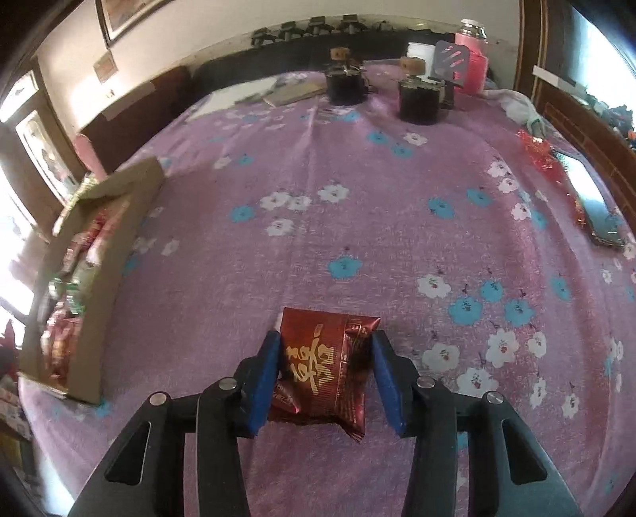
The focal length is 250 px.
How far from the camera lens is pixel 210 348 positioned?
136mm

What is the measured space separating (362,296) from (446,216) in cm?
9.8

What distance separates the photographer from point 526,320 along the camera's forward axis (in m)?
0.118

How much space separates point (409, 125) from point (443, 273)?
221 mm

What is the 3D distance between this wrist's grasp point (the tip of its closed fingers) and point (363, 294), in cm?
3.6

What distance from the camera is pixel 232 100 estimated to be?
41.9 centimetres

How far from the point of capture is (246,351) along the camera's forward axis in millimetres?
133

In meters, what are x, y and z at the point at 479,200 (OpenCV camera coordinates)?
(0.136, -0.064, 0.177)

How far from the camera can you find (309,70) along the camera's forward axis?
1023 mm

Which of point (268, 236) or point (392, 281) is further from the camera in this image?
point (268, 236)

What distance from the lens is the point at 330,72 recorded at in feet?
0.973

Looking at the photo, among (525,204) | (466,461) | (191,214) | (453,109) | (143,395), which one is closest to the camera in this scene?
(466,461)

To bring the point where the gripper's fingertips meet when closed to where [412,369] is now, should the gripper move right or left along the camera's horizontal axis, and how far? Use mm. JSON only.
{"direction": "right", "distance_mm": 33}

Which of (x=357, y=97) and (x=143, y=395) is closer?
(x=143, y=395)

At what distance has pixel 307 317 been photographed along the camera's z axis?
11.7 centimetres

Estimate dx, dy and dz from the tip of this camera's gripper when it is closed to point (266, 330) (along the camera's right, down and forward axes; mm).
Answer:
(-36, -3, 11)

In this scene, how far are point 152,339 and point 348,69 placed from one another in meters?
0.427

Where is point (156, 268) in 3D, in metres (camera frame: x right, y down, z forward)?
(-0.149, -0.004, 0.179)

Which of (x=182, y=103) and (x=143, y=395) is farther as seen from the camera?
(x=182, y=103)

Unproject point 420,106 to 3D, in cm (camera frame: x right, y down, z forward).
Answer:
(12.2, -21.2, 24.1)

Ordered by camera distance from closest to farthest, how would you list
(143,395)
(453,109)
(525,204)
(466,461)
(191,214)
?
1. (466,461)
2. (143,395)
3. (525,204)
4. (191,214)
5. (453,109)

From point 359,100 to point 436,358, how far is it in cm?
37.2

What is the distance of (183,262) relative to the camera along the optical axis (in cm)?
17.7

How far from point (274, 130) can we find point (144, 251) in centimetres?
22.3

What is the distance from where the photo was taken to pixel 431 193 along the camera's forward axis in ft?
0.611

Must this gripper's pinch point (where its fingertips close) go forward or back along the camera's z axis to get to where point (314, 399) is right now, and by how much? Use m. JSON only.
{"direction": "back", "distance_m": 0.029}

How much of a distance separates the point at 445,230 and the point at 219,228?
0.182 m
